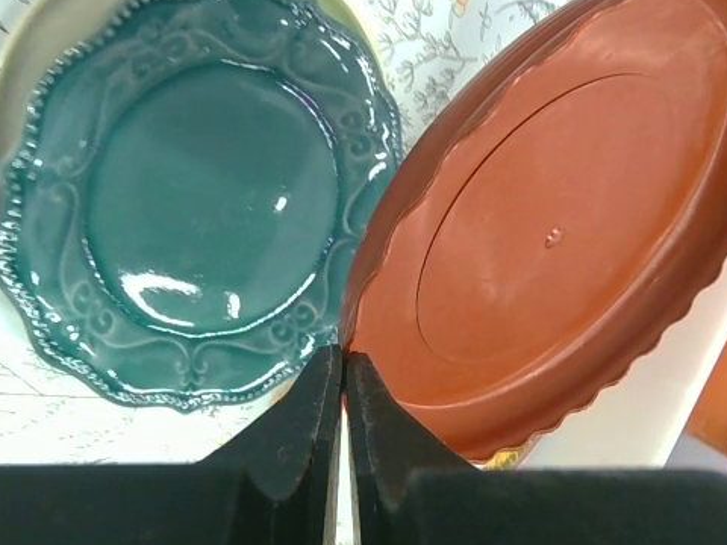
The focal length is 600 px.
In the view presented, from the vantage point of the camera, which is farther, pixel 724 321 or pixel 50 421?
pixel 724 321

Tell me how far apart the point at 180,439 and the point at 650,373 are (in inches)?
15.70

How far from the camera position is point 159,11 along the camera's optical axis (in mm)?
224

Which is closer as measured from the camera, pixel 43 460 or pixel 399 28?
pixel 43 460

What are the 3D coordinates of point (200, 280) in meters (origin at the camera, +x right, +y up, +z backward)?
(-0.080, -0.004, -0.290)

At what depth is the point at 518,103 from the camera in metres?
0.14

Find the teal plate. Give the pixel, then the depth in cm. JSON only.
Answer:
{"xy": [187, 200], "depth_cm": 27.2}

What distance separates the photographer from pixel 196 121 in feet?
0.86

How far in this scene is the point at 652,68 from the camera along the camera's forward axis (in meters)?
0.17

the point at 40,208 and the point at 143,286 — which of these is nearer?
the point at 40,208

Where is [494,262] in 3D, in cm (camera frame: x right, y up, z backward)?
(3.9, 0.3, -17.8)

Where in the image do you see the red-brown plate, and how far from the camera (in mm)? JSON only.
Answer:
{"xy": [588, 193], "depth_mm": 183}

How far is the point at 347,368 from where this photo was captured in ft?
0.42

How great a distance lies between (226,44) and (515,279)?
0.520ft

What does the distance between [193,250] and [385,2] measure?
0.17 meters

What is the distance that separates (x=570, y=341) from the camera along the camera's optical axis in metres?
0.23

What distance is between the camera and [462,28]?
36.9 cm

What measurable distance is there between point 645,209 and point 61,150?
21.2cm

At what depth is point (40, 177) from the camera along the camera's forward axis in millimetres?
217
